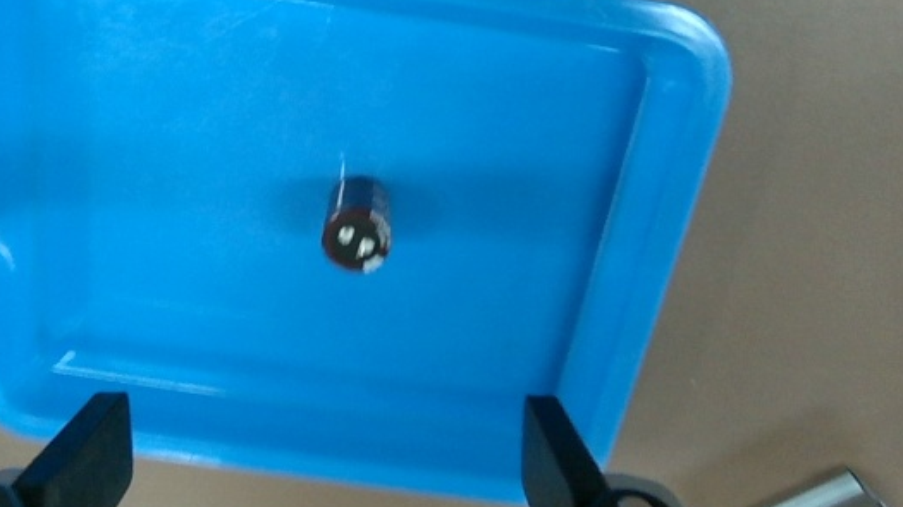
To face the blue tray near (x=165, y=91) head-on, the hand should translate 8.4 cm to the left and 9.1 cm up.
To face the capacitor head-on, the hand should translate 0.5 cm to the right and 3.0 cm up.
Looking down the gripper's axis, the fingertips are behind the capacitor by 11.9 cm.
